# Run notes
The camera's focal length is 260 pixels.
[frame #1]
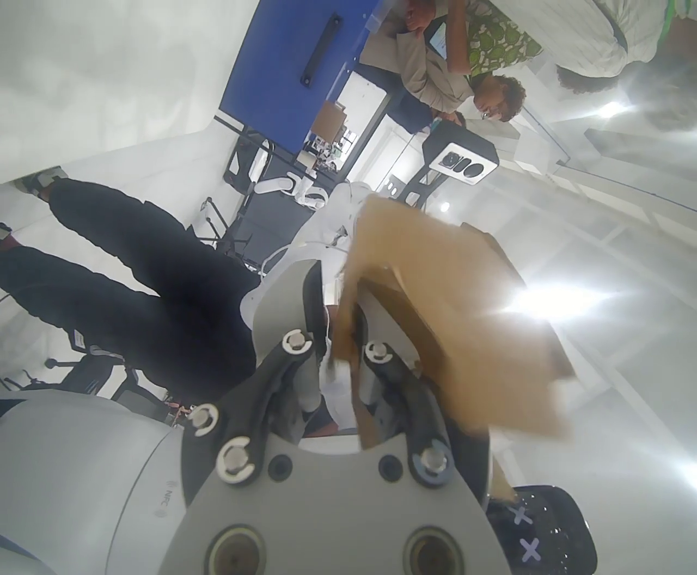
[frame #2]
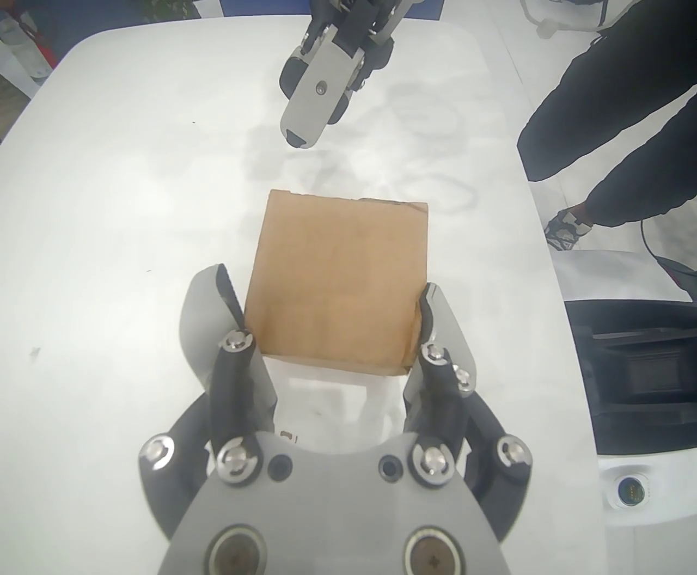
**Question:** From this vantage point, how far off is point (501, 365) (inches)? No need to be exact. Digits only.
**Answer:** 7

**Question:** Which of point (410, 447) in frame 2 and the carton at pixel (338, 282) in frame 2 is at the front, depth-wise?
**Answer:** point (410, 447) in frame 2

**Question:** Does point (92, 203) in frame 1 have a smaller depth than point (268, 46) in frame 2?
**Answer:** No.

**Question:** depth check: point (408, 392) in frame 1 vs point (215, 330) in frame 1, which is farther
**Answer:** point (215, 330) in frame 1

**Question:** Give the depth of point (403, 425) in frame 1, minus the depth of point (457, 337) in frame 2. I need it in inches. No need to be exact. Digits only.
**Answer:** -1

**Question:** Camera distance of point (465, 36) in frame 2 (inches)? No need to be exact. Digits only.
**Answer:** 13

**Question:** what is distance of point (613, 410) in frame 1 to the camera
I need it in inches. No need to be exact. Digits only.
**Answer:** 129

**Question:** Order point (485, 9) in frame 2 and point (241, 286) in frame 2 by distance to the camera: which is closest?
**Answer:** point (241, 286) in frame 2

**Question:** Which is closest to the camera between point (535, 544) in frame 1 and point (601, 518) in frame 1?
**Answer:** point (535, 544) in frame 1

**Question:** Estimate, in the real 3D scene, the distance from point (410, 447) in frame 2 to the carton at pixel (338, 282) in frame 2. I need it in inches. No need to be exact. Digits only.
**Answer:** 3

